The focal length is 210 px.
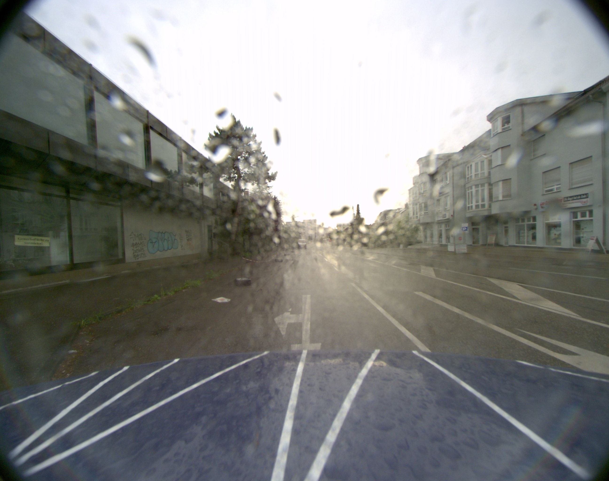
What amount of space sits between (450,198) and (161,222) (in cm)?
2849

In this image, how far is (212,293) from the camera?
7036 mm

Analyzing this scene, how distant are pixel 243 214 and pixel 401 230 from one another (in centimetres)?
3050

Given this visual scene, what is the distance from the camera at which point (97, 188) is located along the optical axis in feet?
24.7

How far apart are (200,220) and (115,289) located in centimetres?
1044

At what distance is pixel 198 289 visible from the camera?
7544 mm

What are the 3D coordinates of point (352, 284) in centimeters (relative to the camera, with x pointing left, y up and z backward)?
(-176, -155, -807)

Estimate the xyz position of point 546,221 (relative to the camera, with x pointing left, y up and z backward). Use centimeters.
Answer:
(-1842, 167, -1635)

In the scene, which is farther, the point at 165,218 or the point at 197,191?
the point at 197,191

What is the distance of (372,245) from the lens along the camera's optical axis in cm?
4421

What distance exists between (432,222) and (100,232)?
33840mm

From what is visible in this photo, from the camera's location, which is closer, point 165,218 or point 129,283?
point 129,283

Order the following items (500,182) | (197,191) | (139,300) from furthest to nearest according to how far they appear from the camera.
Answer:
(500,182) > (197,191) > (139,300)

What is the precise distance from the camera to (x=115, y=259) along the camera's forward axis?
10.1 meters

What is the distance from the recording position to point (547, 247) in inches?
633

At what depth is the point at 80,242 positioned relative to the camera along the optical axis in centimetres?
947

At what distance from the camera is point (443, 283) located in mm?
7636

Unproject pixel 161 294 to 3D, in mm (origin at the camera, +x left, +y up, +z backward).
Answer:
(4449, -1592, -6573)

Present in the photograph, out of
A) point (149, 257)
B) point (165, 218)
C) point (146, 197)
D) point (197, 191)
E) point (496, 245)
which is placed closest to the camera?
point (146, 197)

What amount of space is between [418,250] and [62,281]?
28489 millimetres

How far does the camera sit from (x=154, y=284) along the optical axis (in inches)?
308

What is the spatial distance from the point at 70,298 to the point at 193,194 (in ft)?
28.2
